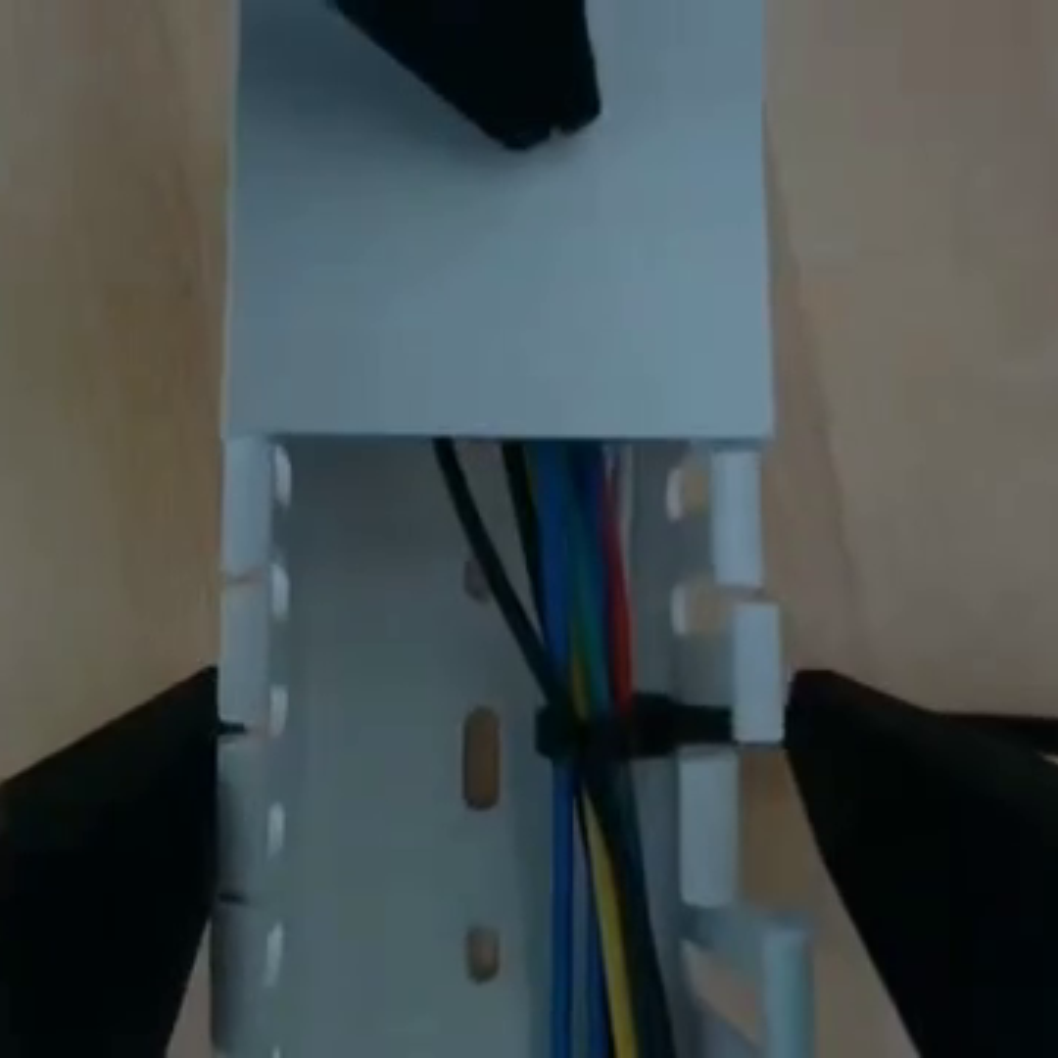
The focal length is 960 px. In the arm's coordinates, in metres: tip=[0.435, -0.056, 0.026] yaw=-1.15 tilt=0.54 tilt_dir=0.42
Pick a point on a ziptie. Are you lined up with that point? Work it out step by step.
Ziptie: at (624, 724)
Going straight down, the gripper lands at: (524, 705)
Error right in the image ≈ 0.011 m
Error up in the image ≈ -0.002 m
Image right, in the arm's axes = (cos(yaw), sin(yaw)) = (cos(-1.15), sin(-1.15)) = (0.408, -0.913)
Image up, in the arm's axes = (-sin(yaw), cos(yaw)) = (0.913, 0.408)
Move = error right * image right + error up * image up = 0.011 * (0.408, -0.913) + (-0.002) * (0.913, 0.408) = (0.003, -0.011) m
New position = tip + move = (0.435, -0.056) + (0.003, -0.011) = (0.438, -0.067) m
Distance to move = sqrt(0.003^2 + (-0.011)^2) = 0.011 m
Lined up (within 0.02 m)? 0.011 < 0.02, so yes
